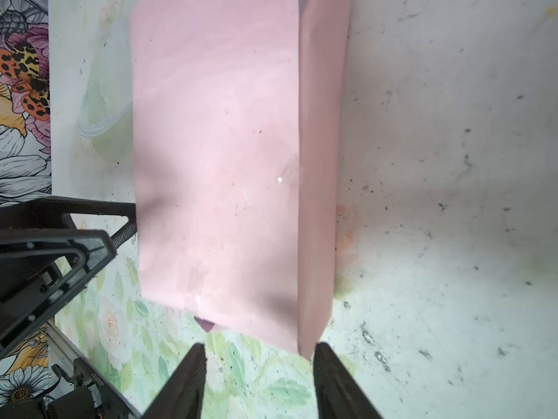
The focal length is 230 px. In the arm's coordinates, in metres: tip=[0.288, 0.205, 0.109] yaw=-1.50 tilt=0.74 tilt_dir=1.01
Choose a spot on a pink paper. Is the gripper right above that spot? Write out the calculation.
Pink paper: at (236, 221)
Spot straight below the gripper: (288, 329)
Offset right in the picture: about -0.030 m
Offset up in the picture: about 0.049 m
Picture right, in the arm's axes = (cos(yaw), sin(yaw)) = (cos(-1.50), sin(-1.50)) = (0.071, -0.997)
Picture up, in the arm's axes = (-sin(yaw), cos(yaw)) = (0.997, 0.071)
Move = offset right * picture right + offset up * picture up = -0.030 * (0.071, -0.997) + 0.049 * (0.997, 0.071) = (0.047, 0.033) m
Goal = tip + move = (0.288, 0.205) + (0.047, 0.033) = (0.335, 0.238) m
Length of the move = sqrt(0.047^2 + 0.033^2) = 0.057 m
Lined up (within 0.02 m)? 0.057 >= 0.02, so no
